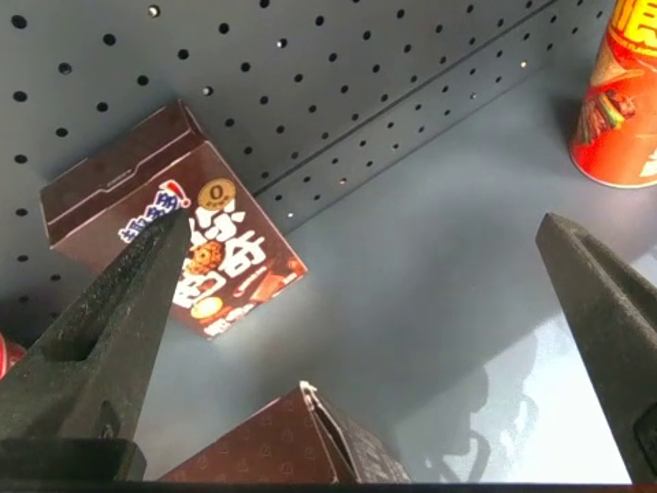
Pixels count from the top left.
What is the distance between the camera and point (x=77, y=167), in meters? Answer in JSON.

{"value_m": 0.244}

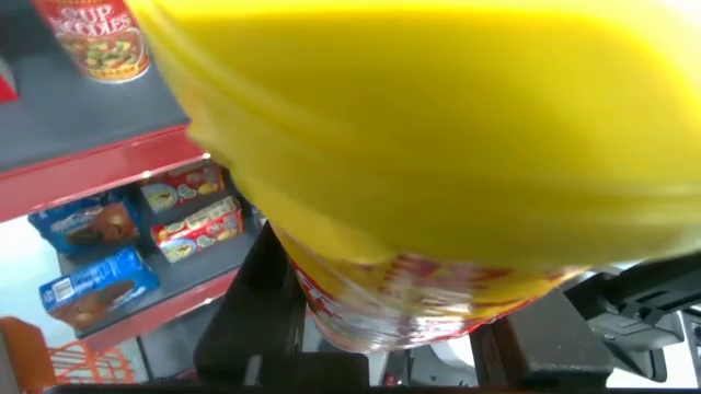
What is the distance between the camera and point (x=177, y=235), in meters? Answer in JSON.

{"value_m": 0.625}

